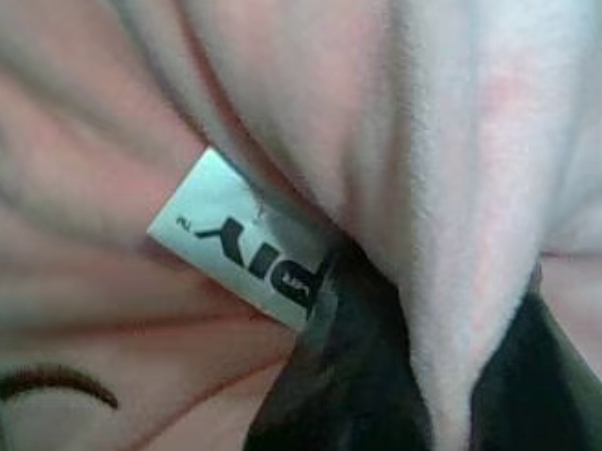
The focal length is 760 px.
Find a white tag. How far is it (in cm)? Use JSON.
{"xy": [215, 220], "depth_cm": 10.8}
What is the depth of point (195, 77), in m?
0.097
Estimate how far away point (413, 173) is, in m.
0.071
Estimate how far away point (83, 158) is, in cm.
11.4
